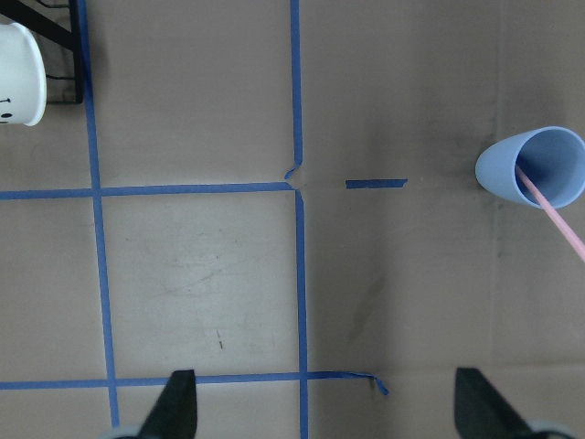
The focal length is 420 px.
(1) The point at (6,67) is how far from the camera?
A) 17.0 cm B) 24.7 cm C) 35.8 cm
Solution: C
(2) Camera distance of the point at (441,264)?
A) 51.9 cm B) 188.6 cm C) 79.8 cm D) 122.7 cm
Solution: A
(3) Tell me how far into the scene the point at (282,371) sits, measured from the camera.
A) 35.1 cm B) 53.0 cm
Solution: B
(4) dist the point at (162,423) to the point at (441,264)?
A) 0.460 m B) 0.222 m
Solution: A
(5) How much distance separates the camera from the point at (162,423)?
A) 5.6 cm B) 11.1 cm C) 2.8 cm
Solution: B
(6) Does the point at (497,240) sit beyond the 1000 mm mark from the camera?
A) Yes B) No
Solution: B
